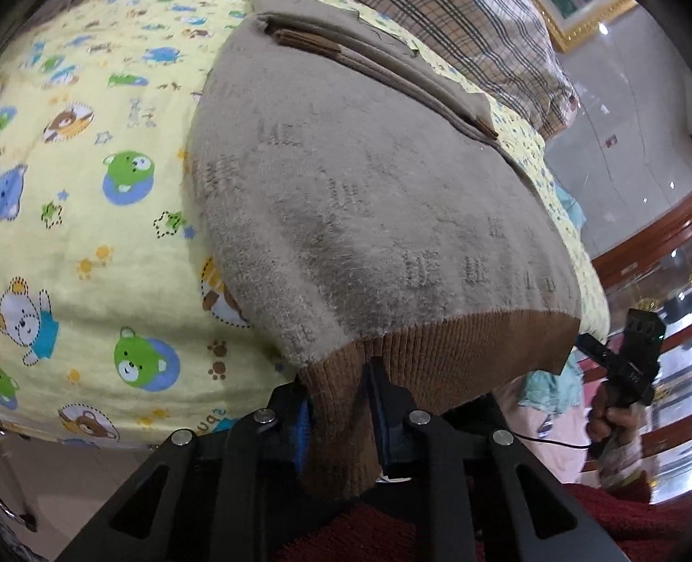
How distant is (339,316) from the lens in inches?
4.28

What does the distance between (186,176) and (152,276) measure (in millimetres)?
45

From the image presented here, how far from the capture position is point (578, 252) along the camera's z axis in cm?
38.8

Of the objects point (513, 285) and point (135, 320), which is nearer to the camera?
point (135, 320)

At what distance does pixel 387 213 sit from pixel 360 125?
82 mm

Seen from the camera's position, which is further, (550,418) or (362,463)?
(550,418)

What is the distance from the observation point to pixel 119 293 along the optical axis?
72 millimetres

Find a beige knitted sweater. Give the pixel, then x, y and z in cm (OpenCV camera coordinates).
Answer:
(370, 206), at (1.2, -3.7, 13.4)

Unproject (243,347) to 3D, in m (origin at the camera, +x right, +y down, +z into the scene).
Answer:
(-0.040, 0.026, 0.101)

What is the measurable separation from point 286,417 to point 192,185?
0.094m

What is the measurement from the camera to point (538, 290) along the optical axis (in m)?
0.227

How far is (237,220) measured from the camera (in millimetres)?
97

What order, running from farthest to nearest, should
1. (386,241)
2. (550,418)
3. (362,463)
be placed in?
(550,418) > (386,241) > (362,463)

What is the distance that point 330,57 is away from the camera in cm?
22.2

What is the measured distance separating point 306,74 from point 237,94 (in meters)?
0.079

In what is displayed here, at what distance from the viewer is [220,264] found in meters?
0.092

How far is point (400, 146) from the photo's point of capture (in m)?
0.189

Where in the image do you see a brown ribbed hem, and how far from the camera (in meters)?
(460, 350), 0.149 meters

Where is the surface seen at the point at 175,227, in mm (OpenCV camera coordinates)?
(-63, -20, 87)
